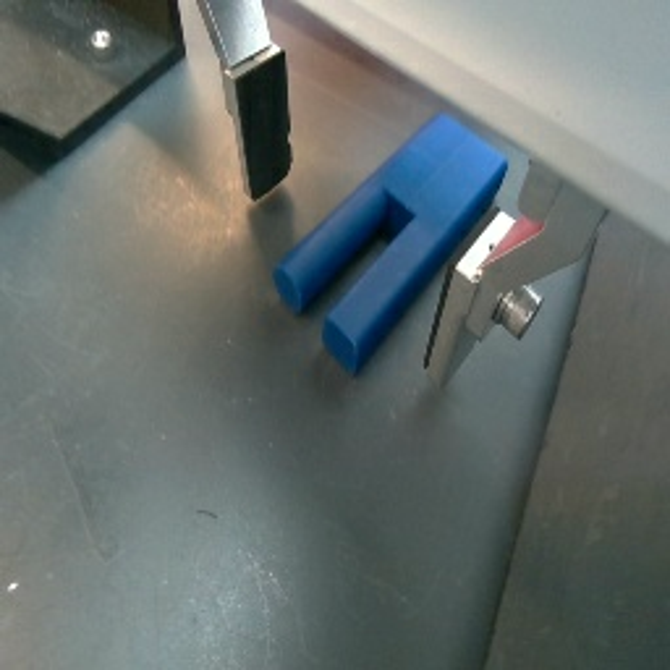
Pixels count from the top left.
Q: Work out how far point (543, 82) is from the camera's viewpoint. In inches, please.
A: About 2.4 in
Q: From the camera's point of view, is point (153, 189) more than 12 in away?
A: No
Q: point (56, 310) or point (74, 579) nearer to camera
A: Point (74, 579)
Q: Range to point (579, 283) (inches)?
A: About 6.5 in
Q: So how far away from us is point (386, 276) in this picture (inches)?
A: About 5.5 in
